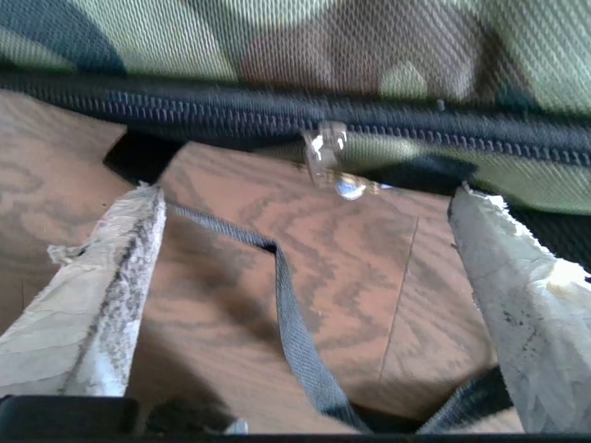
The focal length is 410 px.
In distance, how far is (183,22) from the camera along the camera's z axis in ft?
0.285

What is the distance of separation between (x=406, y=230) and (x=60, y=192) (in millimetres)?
276

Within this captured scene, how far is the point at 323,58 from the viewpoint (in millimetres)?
88

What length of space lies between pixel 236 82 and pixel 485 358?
0.796 ft

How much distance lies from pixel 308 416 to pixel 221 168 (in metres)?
0.191

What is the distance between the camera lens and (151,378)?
0.345m

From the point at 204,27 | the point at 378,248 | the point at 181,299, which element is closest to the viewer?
the point at 204,27

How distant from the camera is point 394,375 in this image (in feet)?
0.916

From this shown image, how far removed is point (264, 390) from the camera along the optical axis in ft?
1.023

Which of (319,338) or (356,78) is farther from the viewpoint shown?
(319,338)

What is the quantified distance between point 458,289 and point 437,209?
1.99 inches

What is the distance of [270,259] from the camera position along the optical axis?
29.2 centimetres

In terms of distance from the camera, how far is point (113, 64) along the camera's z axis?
97mm

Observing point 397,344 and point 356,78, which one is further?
point 397,344

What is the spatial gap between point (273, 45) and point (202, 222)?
8.97 inches

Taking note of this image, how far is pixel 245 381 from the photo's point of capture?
316 mm

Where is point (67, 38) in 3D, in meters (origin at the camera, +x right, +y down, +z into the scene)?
(-0.054, -0.044, 0.096)

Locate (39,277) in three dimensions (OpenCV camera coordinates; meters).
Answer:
(-0.231, 0.050, 0.362)

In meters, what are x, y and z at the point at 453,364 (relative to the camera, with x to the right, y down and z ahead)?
(0.099, 0.090, 0.266)

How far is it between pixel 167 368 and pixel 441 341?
214 mm

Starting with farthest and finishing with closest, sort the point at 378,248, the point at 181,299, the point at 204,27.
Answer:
the point at 181,299 > the point at 378,248 > the point at 204,27

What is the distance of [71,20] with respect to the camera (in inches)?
3.69

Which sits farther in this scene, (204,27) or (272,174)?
(272,174)
